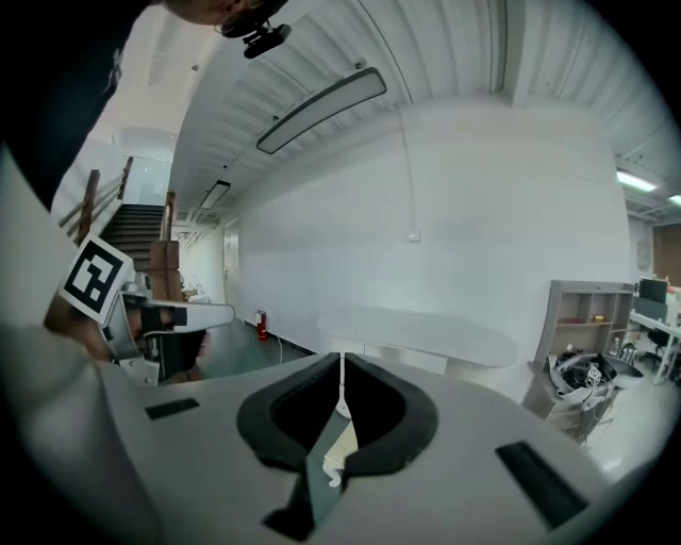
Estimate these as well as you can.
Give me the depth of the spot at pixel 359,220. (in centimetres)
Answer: around 134.2 centimetres
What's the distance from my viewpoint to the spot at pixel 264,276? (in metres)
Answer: around 2.206 metres
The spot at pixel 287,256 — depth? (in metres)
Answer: around 1.882 metres
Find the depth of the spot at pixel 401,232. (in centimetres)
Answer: around 115.1 centimetres
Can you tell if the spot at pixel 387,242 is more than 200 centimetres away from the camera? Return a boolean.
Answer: false
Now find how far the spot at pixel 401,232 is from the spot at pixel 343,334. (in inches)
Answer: around 32.9 inches
